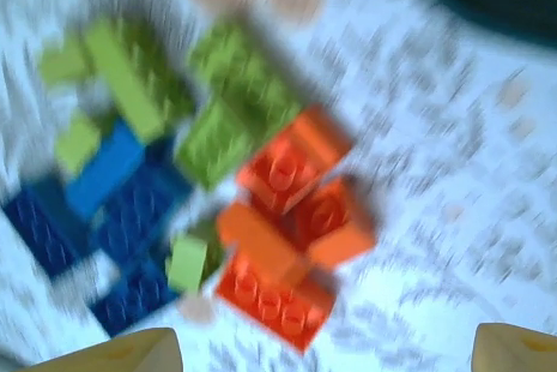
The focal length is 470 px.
1. If you swept your eyes up from the bottom edge of the picture, which of the orange brick at <332, 223> or the small blue brick at <119, 156> would you come to first?
the orange brick
2. If this photo were printed and then turned round through a full circle, which side would the small blue brick at <119, 156> be on, left or right?
left
3. Would a small move of the gripper to the camera's right take it farther from the small blue brick at <119, 156>?
yes
